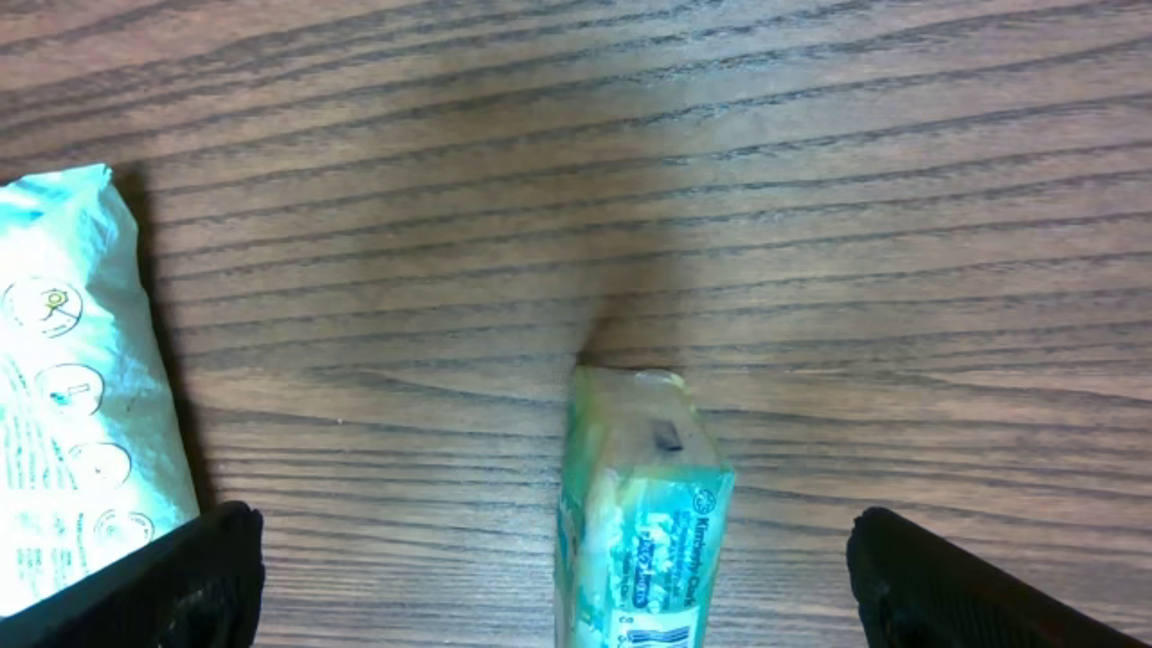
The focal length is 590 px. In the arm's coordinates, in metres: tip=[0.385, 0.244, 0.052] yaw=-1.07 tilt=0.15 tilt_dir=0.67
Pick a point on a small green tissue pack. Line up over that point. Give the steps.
Small green tissue pack: at (639, 522)
Where the gripper would land: (570, 525)
Error right in the picture: about 0.011 m
Error up in the picture: about 0.004 m
Picture right, in the arm's axes = (cos(yaw), sin(yaw)) = (cos(-1.07), sin(-1.07)) = (0.480, -0.877)
Picture up, in the arm's axes = (-sin(yaw), cos(yaw)) = (0.877, 0.480)
Move = error right * picture right + error up * picture up = 0.011 * (0.480, -0.877) + 0.004 * (0.877, 0.480) = (0.009, -0.008) m
Target = tip + move = (0.385, 0.244) + (0.009, -0.008) = (0.394, 0.236) m
Length of the move = sqrt(0.009^2 + (-0.008)^2) = 0.012 m
Lined up before moving (within 0.02 m)? 0.012 < 0.02, so yes
